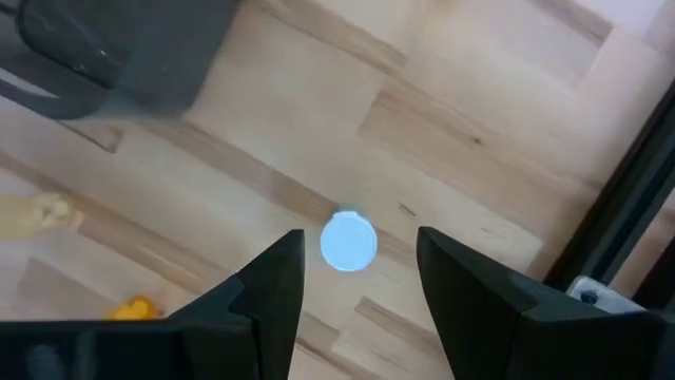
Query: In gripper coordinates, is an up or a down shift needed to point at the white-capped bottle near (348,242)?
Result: Down.
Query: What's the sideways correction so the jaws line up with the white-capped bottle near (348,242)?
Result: Left: 4 millimetres.
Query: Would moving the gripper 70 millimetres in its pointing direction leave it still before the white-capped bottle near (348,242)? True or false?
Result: False.
